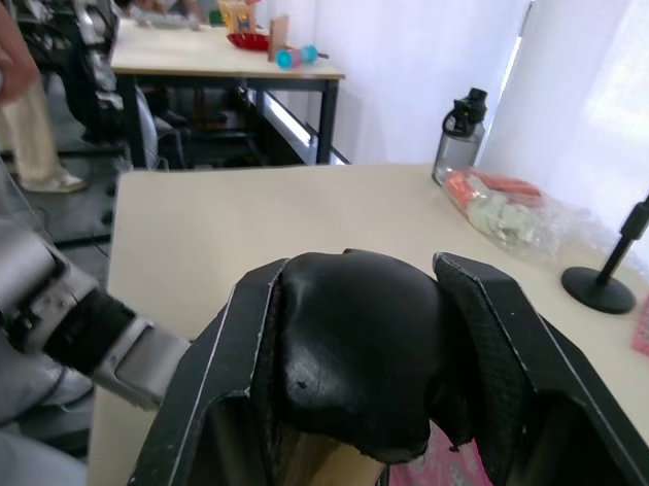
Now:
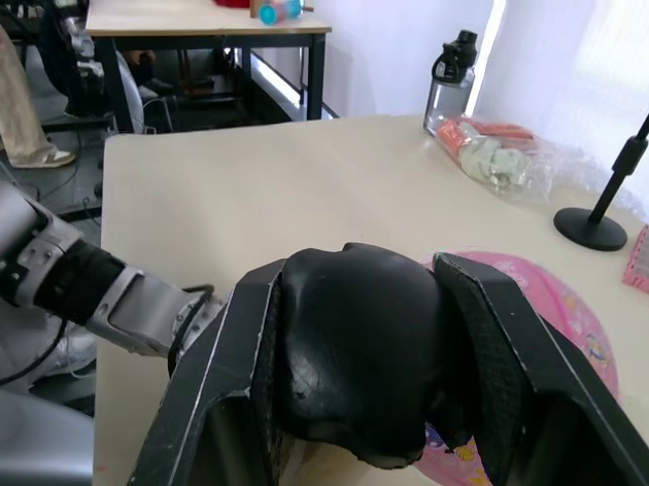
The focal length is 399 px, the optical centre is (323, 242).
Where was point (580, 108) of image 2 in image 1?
[586, 168]
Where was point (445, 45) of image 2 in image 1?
[456, 101]
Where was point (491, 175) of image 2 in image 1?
[499, 230]
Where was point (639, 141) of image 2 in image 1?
[646, 207]
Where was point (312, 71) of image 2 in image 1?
[324, 116]
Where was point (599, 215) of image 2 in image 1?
[606, 276]
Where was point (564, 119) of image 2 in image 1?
[570, 178]
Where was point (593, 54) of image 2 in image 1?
[599, 117]
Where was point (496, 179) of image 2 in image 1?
[503, 234]
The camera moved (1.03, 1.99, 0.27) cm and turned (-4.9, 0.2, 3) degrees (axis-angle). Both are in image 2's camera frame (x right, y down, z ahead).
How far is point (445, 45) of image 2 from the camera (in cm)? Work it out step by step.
Same point in image 1: (456, 101)
Lens distortion: small
Without the rotation = (456, 101) rotated by (4.9, -0.2, -3) degrees = (450, 54)
Shift in y = 54 - 45 = 9 px, too small to triangulate
Depth by eye ~ 80.2 cm
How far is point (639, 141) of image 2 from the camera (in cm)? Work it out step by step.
Same point in image 1: (646, 207)
Lens distortion: too large to triangulate
Depth by eye ~ 53.6 cm
